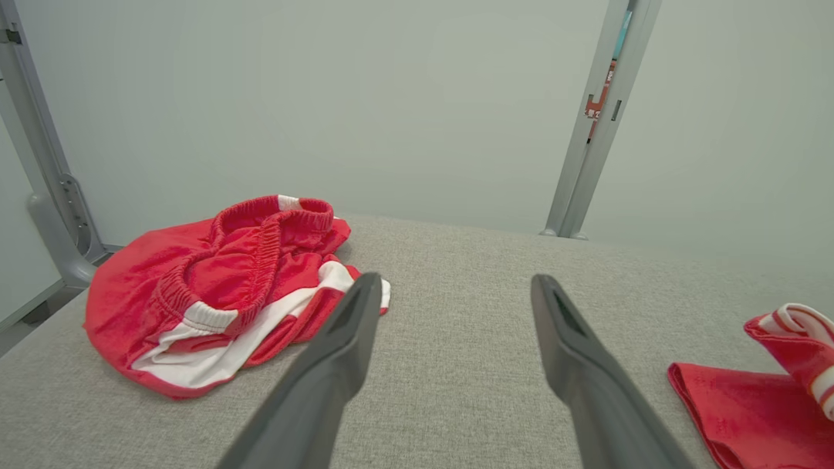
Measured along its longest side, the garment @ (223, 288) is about 19.4 cm.
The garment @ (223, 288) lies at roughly 24.0 cm from the camera.
